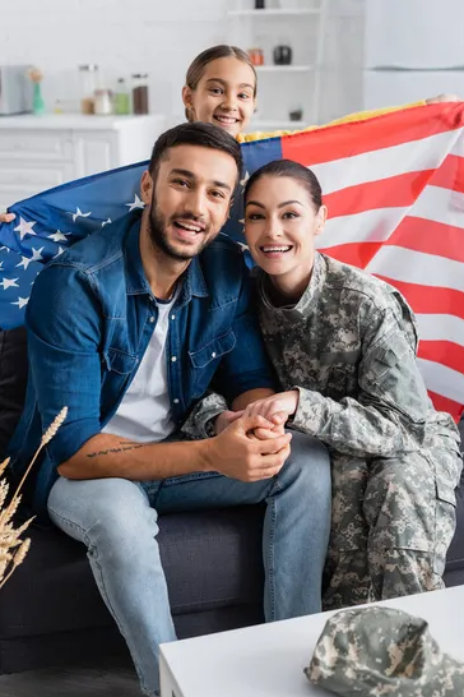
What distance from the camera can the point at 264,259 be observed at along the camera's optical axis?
2.04 m

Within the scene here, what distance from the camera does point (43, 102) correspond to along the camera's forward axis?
557 centimetres

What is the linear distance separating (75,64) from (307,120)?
1.38 m

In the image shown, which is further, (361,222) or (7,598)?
(361,222)

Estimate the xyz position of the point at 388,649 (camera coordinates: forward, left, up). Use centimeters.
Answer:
(140, -22, -43)

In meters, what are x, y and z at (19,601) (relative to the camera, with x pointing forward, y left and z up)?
(1.93, 0.42, -0.50)

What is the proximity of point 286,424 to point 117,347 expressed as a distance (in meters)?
0.38

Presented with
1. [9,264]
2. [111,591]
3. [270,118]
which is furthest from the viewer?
[270,118]

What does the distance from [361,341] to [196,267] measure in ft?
1.26

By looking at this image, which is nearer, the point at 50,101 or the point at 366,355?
the point at 366,355

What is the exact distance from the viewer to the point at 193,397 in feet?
6.96

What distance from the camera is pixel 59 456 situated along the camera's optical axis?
6.23ft

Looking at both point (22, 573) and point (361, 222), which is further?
point (361, 222)

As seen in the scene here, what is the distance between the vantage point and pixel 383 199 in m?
2.44

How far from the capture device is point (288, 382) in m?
2.18

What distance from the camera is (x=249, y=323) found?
2.16 meters

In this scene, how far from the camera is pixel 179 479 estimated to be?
6.78 ft

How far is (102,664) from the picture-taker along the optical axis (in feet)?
7.19

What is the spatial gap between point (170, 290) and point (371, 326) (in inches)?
16.9

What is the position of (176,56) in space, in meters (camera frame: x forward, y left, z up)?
(5.36, 0.30, 1.60)

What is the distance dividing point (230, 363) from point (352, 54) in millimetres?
3361

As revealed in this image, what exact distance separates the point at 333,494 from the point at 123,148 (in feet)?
11.0

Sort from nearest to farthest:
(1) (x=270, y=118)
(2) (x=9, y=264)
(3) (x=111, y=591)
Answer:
(3) (x=111, y=591)
(2) (x=9, y=264)
(1) (x=270, y=118)
